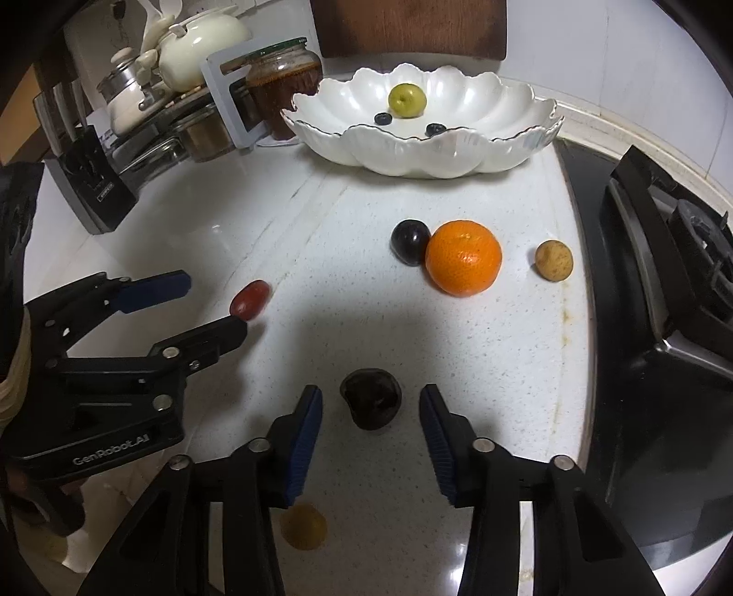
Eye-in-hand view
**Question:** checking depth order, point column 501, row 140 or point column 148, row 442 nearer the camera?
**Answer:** Point column 148, row 442.

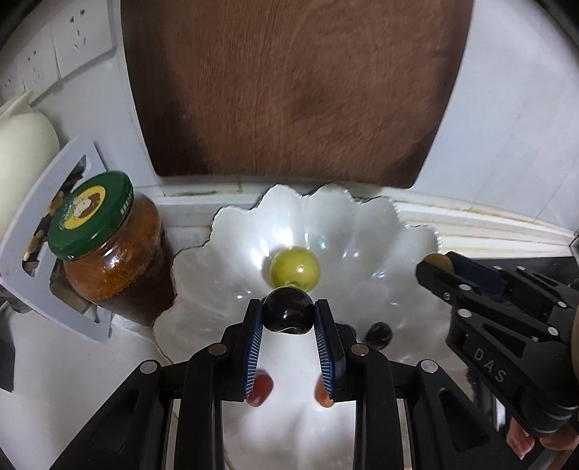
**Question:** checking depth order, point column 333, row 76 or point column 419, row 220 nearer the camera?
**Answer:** Point column 333, row 76.

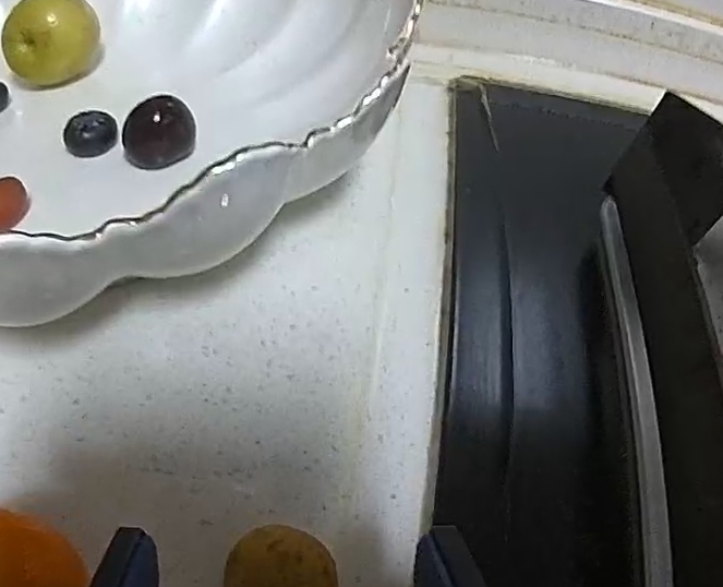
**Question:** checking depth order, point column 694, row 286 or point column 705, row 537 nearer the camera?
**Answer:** Point column 705, row 537.

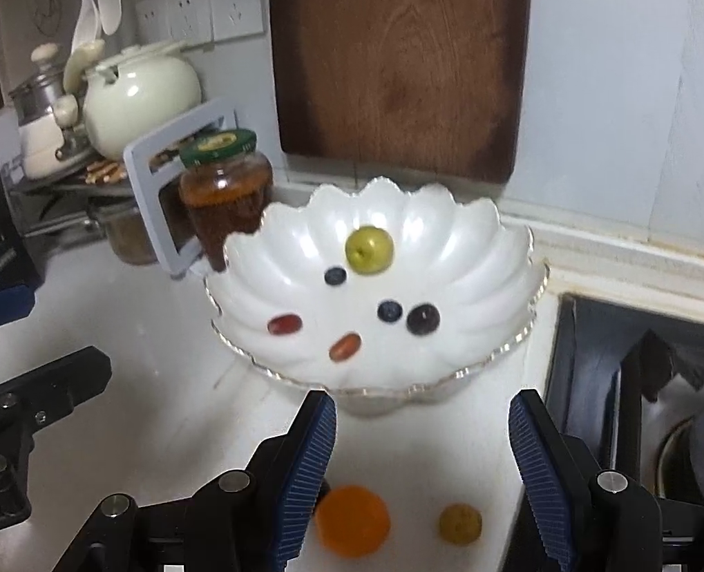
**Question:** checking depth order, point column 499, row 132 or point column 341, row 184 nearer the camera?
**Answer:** Point column 499, row 132.

